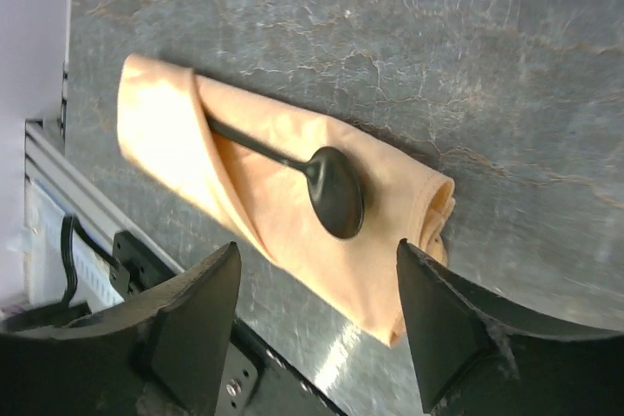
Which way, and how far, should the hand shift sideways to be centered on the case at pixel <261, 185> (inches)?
1.5 inches left
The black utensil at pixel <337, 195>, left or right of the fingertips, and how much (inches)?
0.4 inches right
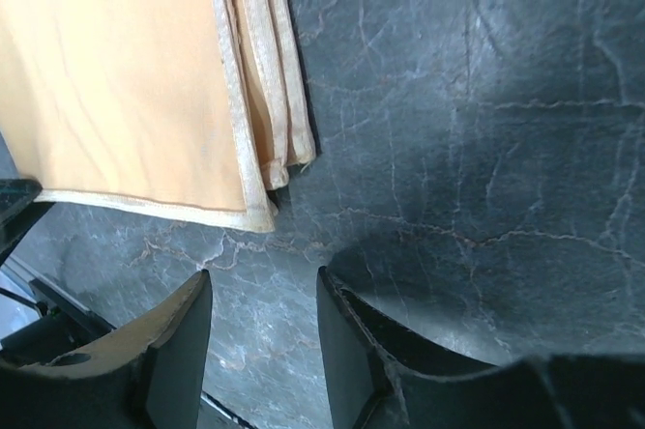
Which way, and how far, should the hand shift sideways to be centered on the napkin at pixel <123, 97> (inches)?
2.5 inches left
